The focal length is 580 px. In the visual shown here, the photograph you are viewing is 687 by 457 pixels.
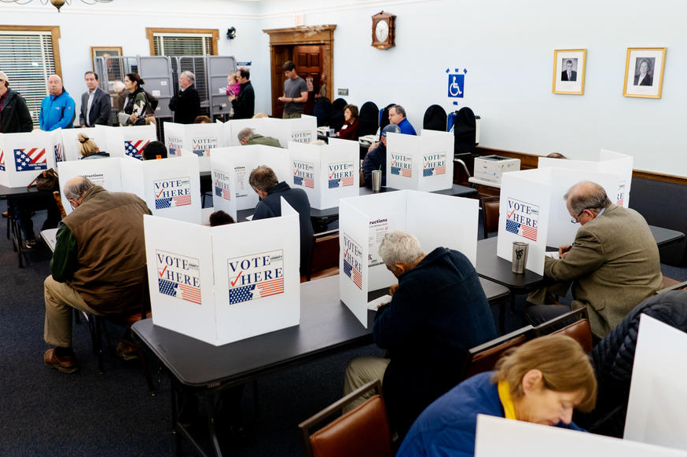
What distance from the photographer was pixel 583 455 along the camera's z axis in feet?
3.59

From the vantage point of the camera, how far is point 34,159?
5.22m

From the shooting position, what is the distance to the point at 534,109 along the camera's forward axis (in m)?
6.54

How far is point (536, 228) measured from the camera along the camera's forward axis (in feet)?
10.6

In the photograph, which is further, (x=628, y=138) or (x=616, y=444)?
(x=628, y=138)

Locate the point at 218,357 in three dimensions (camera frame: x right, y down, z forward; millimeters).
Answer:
(-507, 523, 2362)

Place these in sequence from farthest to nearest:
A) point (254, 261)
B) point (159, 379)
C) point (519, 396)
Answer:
point (159, 379)
point (254, 261)
point (519, 396)

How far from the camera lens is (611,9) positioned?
220 inches

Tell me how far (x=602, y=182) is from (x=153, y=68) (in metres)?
8.20

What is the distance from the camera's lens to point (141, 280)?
3305 mm

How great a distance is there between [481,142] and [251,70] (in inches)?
233

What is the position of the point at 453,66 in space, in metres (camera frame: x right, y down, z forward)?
(1.41, -2.08, 7.44)

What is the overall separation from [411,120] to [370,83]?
1.09 meters

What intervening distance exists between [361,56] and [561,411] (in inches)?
319

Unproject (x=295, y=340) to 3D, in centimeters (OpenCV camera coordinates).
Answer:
(-20, 48, 251)

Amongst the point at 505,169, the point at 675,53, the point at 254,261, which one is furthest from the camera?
the point at 505,169

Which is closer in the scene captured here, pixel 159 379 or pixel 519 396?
pixel 519 396

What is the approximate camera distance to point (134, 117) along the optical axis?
7.15 metres

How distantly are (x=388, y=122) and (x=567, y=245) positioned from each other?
4.56m

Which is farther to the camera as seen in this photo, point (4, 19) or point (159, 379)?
point (4, 19)

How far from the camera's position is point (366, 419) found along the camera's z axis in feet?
6.14

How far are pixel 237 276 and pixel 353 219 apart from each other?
2.01ft

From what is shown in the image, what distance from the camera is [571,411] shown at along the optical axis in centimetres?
151
